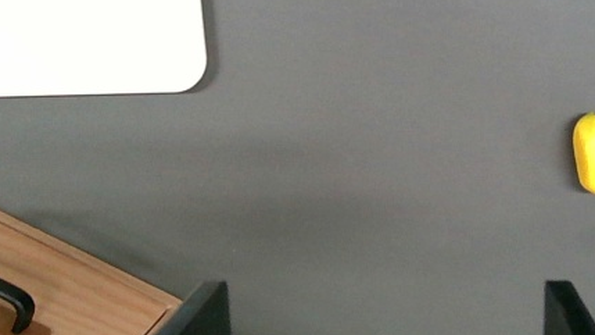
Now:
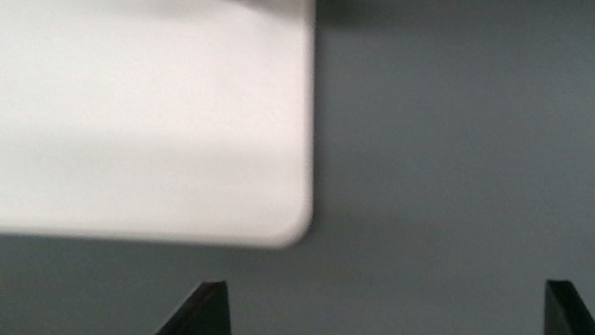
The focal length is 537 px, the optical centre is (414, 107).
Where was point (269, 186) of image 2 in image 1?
[174, 47]
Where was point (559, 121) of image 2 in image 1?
out of view
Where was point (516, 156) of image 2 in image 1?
[375, 9]
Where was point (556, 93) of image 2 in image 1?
out of view
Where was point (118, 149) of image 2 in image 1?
[43, 23]
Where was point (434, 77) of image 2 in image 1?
out of view
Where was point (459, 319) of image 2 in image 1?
[340, 149]
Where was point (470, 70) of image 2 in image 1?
out of view
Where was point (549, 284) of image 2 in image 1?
on the gripper
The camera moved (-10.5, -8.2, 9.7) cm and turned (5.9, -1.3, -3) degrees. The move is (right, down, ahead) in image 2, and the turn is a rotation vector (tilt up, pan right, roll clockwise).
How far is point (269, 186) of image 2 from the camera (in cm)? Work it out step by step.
Match in image 1: (174, 47)
Lens distortion: small
Corrected for the turn = (174, 47) rotated by (-5.9, 1.3, 3) degrees = (192, 91)
Shift in y = 91 - 186 = -95 px
Pixels from centre = 91 - 107 = -16 px
Depth = (focal length · move down - pixels from centre · move ahead) / shift = (537 · (-8.2) - (-16) · 9.7) / (-95) = (-4403.4 - (-155.2)) / (-95) = -4248.2 / (-95) = 44.7 cm
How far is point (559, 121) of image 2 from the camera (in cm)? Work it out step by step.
Match in image 1: out of view, so can't triangulate
Estimated depth ≈ 43.1 cm
